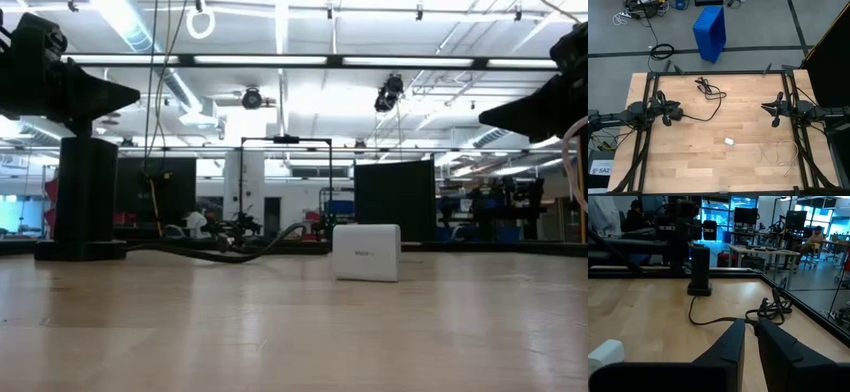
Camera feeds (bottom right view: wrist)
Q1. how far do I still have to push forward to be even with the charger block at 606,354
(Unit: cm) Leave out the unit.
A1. 11.4

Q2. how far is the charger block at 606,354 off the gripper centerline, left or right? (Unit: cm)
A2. left: 19.8

